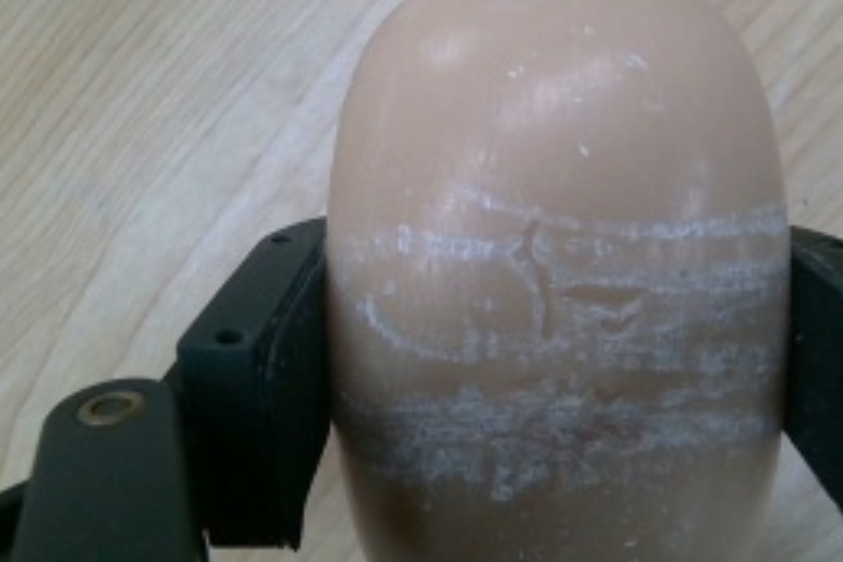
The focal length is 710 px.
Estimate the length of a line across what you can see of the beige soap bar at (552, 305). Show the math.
Physical size ≈ 4.9 cm
Opposite edges: (328, 305), (785, 305)
Size in the image = 785 − 328 = 457 px
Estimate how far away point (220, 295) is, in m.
0.075
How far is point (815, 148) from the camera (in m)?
0.131
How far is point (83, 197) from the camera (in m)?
0.140
